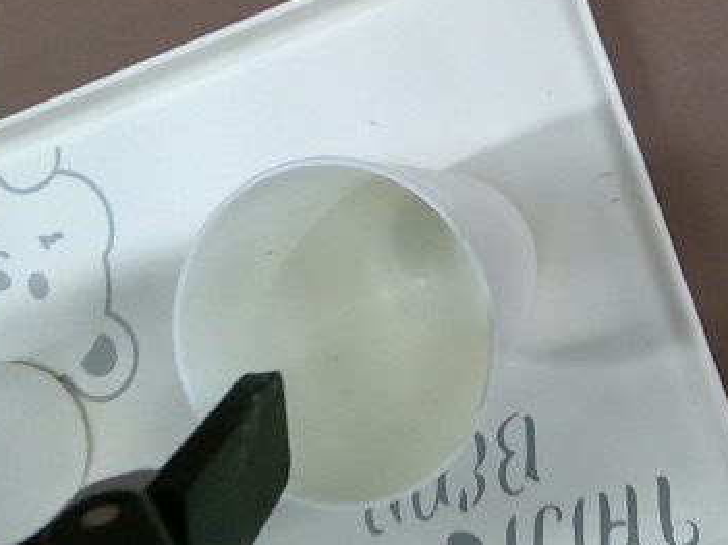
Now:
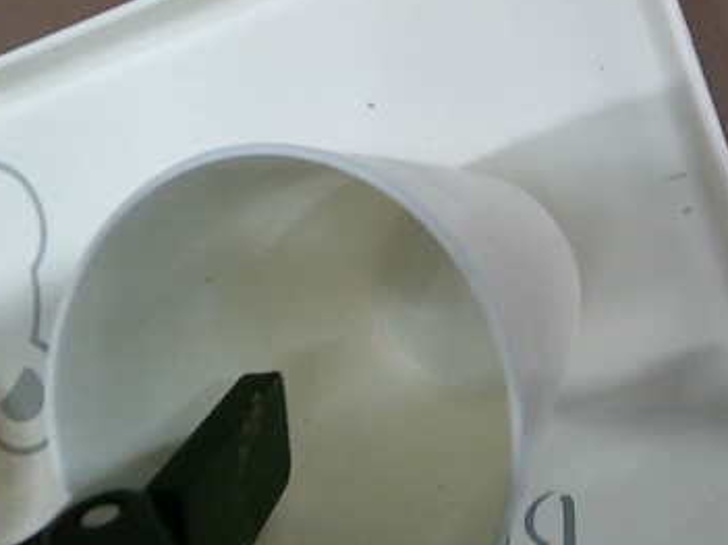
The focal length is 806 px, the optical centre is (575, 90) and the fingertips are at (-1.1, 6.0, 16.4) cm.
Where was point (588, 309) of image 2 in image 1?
[541, 276]
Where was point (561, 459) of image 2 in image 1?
[523, 389]
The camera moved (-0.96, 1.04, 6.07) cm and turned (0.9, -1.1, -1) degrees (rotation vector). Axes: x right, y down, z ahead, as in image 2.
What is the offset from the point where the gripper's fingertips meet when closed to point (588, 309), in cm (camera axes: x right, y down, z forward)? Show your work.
In image 1: (541, 276)
Lens distortion: small
Corrected for the turn = (541, 276) rotated by (-0.9, 1.1, 1) degrees = (553, 289)
Shift in x = 553 − 588 = -35 px
Pixels from centre = 553 − 575 = -22 px
Depth = (focal length × move right − pixels from centre × move ahead) ÷ shift = (806 × (-0.96) − (-22) × 6.07) ÷ (-35) = (-773.76 − (-133.54)) ÷ (-35) = -640.22 ÷ (-35) = 18.3 cm
Right of the camera = (x − centre x) × depth ÷ focal length = (588 − 575) × 18.3 ÷ 806 = 0.3 cm
Down from the camera = (y − centre y) × depth ÷ focal length = (309 − 90) × 18.3 ÷ 806 = 5.0 cm
From the fingertips = (right, down, depth) − fingertips = (0.3, 5.0, 18.3) − (-1.1, 6.0, 16.4) = (1.4, -1.0, 1.9) cm
If I closed now, would that point be between the fingertips? no
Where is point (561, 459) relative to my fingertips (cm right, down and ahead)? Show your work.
In image 1: (523, 389)
Lens distortion: small
Corrected for the turn = (523, 389) rotated by (-0.9, 1.1, 1) degrees = (533, 402)
Shift in y = 402 − 459 = -57 px
Pixels from centre = 402 − 90 = 312 px
Depth = (focal length × move down − pixels from centre × move ahead) ÷ shift = (806 × 1.04 − 312 × 6.07) ÷ (-57) = (838.24 − 1893.84) ÷ (-57) = -1055.6 ÷ (-57) = 18.5 cm
Right of the camera = (x − centre x) × depth ÷ focal length = (561 − 575) × 18.5 ÷ 806 = -0.3 cm
Down from the camera = (y − centre y) × depth ÷ focal length = (459 − 90) × 18.5 ÷ 806 = 8.5 cm
From the fingertips = (right, down, depth) − fingertips = (-0.3, 8.5, 18.5) − (-1.1, 6.0, 16.4) = (0.8, 2.5, 2.1) cm
If I closed now, would that point be between the fingertips? no
